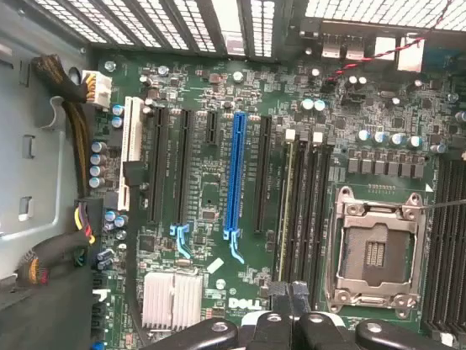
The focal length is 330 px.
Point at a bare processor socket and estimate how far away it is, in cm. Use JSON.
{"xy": [378, 246], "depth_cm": 26.5}
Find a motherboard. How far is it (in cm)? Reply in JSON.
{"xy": [209, 170], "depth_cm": 26.3}
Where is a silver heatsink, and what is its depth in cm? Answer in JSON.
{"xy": [172, 299], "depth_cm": 26.0}
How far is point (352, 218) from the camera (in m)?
0.26
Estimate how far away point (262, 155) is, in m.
0.26
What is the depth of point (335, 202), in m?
0.25
